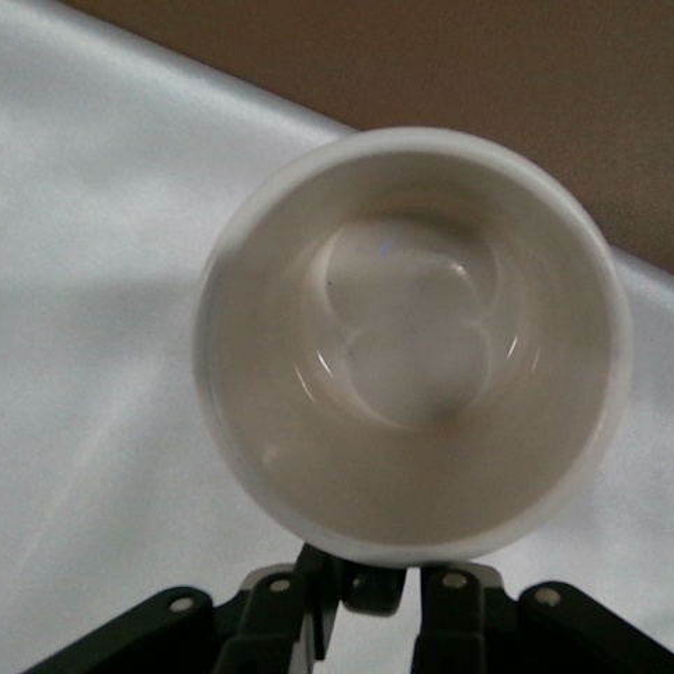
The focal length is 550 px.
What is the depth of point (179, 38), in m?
0.186
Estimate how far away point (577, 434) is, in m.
0.167
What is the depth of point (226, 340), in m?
0.141
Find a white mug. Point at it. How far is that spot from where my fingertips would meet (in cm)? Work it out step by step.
Where the fingertips would meet: at (381, 537), depth ≈ 16.4 cm
White mug: at (412, 354), depth ≈ 18.4 cm
Forward = object depth - fingertip depth = 18.4 - 16.4 = 2.0 cm
Right of the fingertips ≈ 0.9 cm
Down from the fingertips ≈ -5.5 cm
Total distance = √(forward² + right² + down²) = √(2.0² + 0.9² + (-5.5)²) = 5.9 cm
